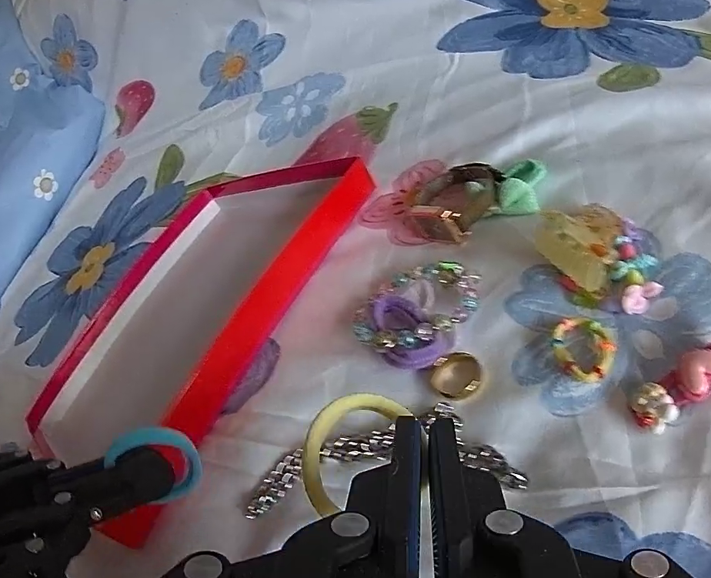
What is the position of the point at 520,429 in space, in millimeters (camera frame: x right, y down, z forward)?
(64, 55, 173)

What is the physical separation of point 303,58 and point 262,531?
52.2cm

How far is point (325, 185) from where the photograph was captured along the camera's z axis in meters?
0.361

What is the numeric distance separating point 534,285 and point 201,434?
189 mm

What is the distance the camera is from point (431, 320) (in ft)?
0.724

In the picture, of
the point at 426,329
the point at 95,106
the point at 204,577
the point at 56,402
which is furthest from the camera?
the point at 95,106

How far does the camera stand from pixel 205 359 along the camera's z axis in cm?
23.9

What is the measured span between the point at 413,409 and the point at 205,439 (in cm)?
11.7

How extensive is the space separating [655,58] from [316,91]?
1.129 ft

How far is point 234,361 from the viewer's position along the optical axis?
254mm

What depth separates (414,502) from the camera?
86 millimetres

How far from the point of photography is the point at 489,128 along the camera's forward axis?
0.316 metres

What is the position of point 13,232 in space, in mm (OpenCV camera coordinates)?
(-554, -94, 613)

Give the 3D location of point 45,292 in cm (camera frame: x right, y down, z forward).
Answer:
(-40.9, 0.0, 52.5)

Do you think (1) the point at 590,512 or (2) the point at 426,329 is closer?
(1) the point at 590,512

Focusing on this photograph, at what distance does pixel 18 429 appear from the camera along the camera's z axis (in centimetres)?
34.4

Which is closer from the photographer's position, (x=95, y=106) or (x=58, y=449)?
(x=58, y=449)

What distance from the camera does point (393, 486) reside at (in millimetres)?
91

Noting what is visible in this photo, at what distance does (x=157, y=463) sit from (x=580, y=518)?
156mm

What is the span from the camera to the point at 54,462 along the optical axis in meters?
0.158

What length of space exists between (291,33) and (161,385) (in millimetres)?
462

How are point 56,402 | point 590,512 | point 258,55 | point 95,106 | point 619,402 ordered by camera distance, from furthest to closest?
point 95,106 > point 258,55 > point 56,402 > point 619,402 > point 590,512

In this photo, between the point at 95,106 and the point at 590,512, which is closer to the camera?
the point at 590,512
